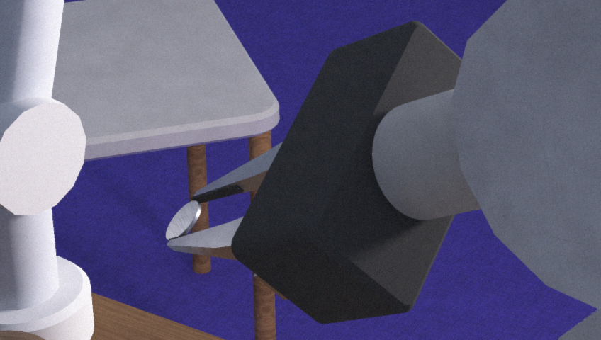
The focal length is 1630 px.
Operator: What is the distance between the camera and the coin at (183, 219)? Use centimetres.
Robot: Looks like 80.3 cm.
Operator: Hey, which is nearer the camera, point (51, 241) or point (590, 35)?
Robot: Point (590, 35) is in front.
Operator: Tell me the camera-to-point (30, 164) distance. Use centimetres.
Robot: Around 86.4 cm.
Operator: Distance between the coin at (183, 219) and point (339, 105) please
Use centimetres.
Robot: approx 15.7 cm
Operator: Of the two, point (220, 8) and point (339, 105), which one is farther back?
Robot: Point (220, 8) is further.
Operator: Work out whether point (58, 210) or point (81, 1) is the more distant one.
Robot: Point (58, 210).
